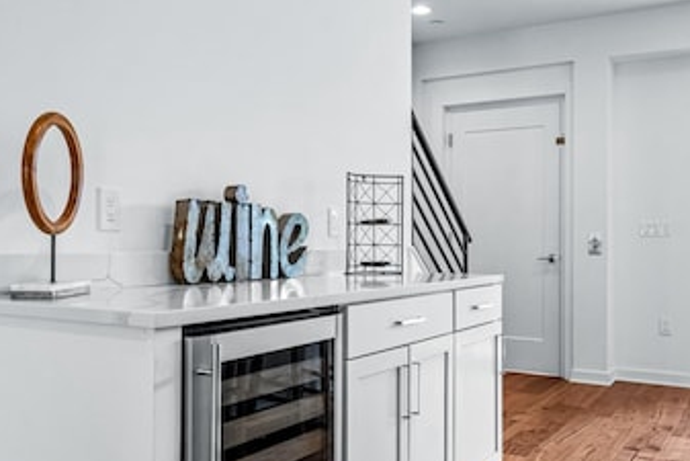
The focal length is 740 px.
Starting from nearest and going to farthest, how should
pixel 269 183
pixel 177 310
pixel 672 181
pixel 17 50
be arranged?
pixel 177 310 → pixel 17 50 → pixel 269 183 → pixel 672 181

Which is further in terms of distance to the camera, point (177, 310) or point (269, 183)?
point (269, 183)

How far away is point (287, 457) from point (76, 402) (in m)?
0.55

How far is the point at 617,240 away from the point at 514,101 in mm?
1265

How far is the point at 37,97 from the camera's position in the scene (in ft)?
5.82

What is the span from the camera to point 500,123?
567 centimetres

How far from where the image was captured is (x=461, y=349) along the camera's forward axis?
2649 millimetres

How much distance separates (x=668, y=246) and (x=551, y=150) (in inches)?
41.2

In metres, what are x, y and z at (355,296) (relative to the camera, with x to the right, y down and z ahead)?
(0.03, 0.17, 1.96)

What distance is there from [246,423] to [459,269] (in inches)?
130

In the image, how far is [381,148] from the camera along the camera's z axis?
10.9 feet

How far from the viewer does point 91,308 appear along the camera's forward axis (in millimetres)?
1374

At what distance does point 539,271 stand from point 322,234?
3062 mm

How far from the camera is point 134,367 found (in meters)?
1.33

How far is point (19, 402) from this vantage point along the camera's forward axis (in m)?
1.49

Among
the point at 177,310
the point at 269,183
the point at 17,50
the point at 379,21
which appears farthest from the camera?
the point at 379,21

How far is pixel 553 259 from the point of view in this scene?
17.9 feet

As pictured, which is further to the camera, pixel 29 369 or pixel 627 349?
pixel 627 349

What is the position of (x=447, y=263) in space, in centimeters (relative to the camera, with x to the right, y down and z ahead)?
(64, 21, 468)

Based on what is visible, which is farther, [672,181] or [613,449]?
[672,181]

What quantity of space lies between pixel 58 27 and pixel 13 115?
266mm

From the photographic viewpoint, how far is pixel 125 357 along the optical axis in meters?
1.35

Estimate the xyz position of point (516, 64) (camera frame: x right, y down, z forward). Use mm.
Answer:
(1265, -1221, 5511)
